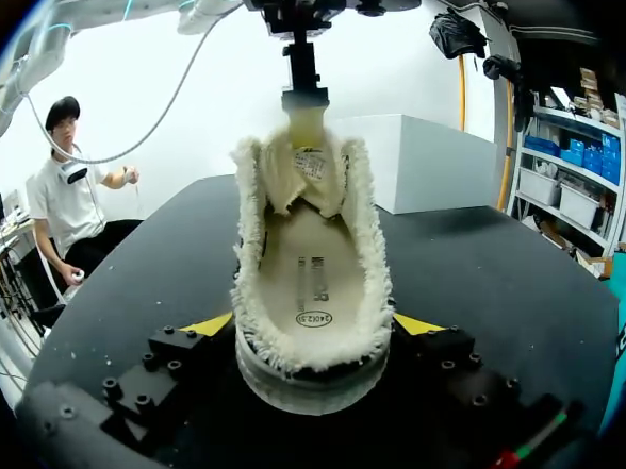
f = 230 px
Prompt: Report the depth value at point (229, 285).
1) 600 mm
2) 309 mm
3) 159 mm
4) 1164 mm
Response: 3

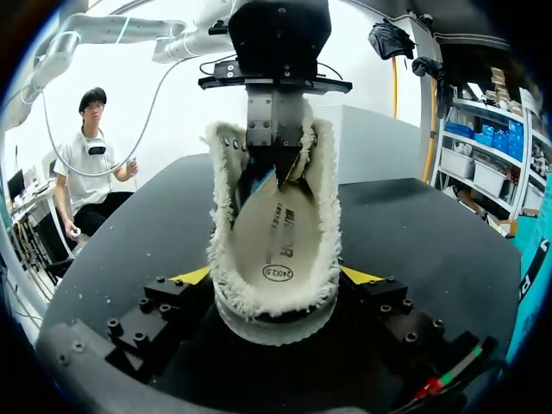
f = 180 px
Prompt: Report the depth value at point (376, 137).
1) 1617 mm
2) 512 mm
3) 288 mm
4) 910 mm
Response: 3

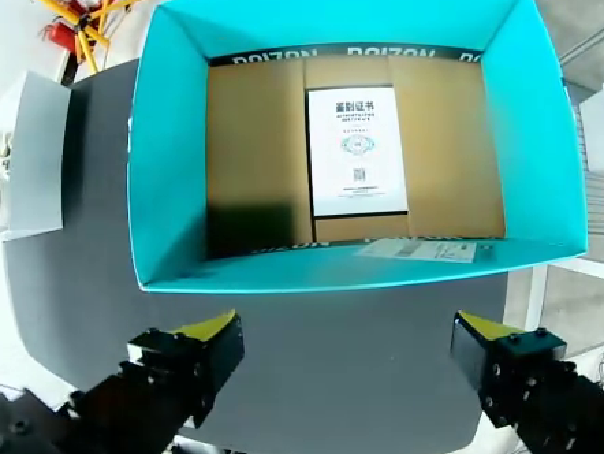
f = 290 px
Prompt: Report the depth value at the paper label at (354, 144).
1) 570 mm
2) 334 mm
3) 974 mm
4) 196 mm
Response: 2

